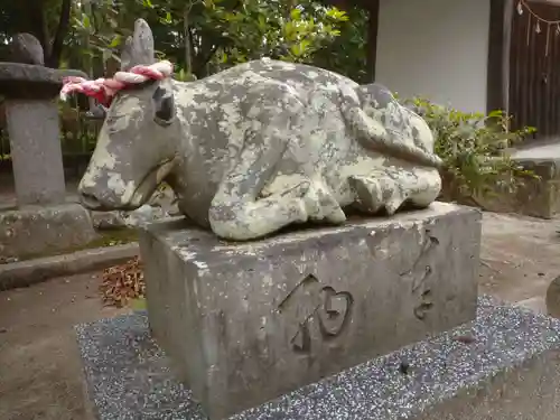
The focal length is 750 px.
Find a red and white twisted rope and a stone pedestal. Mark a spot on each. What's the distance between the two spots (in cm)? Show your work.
Red and white twisted rope: at (115, 82), depth ≈ 186.7 cm
Stone pedestal: at (36, 151), depth ≈ 423.9 cm
Offset across the image ≈ 97.1 cm
Depth offset = 423.9 - 186.7 = 237.2 cm
Distance = sqrt(offset across the image^2 + depth offset^2) = sqrt(97.1^2 + 237.2^2) = 256.3 cm
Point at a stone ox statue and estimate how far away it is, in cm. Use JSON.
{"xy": [258, 143], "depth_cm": 197.1}
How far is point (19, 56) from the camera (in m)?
4.197
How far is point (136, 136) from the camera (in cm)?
187.6
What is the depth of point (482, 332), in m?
2.298
